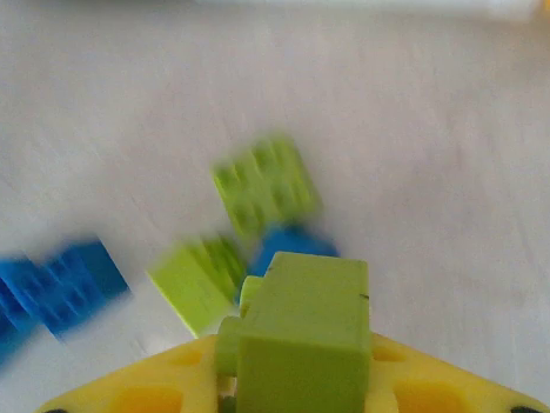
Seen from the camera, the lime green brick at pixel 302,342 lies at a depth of three inches.
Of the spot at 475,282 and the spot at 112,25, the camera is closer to the spot at 475,282.
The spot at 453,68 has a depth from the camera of seven inches.
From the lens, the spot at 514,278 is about six inches away.
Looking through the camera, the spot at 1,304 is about eight inches away.
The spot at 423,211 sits seven inches from the camera.
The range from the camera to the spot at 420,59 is seven inches.
